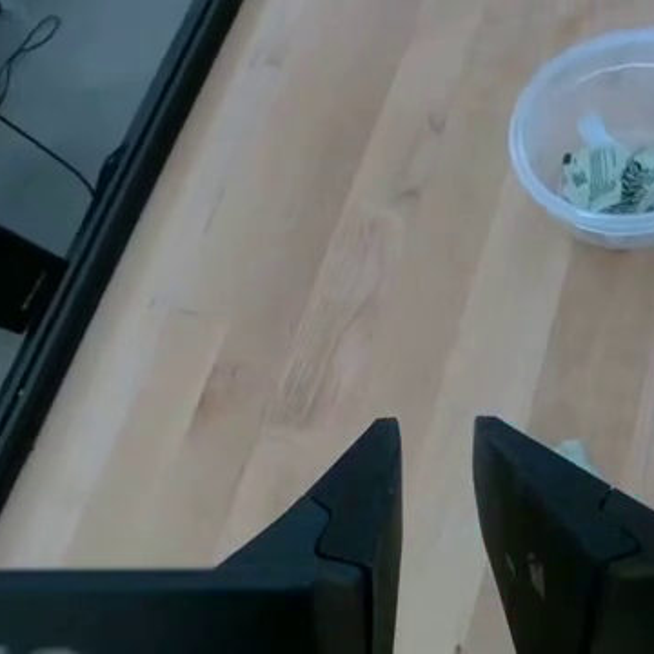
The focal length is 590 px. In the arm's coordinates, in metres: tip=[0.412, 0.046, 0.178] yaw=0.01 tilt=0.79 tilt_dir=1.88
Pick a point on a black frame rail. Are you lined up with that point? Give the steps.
Black frame rail: pixel (102, 237)
Spot straight below the gripper: (516, 521)
Error right in the picture ≈ -0.263 m
Error up in the picture ≈ 0.197 m
Picture right, in the arm's axes = (cos(yaw), sin(yaw)) = (cos(0.01), sin(0.01)) = (1.000, 0.010)
Picture up, in the arm's axes = (-sin(yaw), cos(yaw)) = (-0.010, 1.000)
Move = error right × picture right + error up × picture up = -0.263 × (1.000, 0.010) + 0.197 × (-0.010, 1.000) = (-0.265, 0.194) m
Target = tip + move = (0.412, 0.046) + (-0.265, 0.194) = (0.147, 0.240) m
Distance to move = √((-0.265)² + 0.194²) = 0.328 m
Lined up (within 0.02 m)? 0.328 ≥ 0.02, so no
